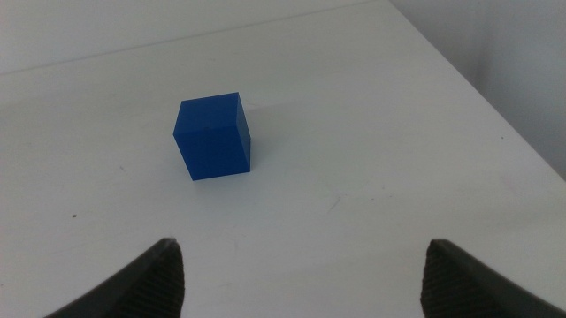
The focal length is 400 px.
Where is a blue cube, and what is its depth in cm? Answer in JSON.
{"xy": [212, 137], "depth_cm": 31.5}
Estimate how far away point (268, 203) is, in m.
0.31
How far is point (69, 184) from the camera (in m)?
0.37
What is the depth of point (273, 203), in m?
0.31
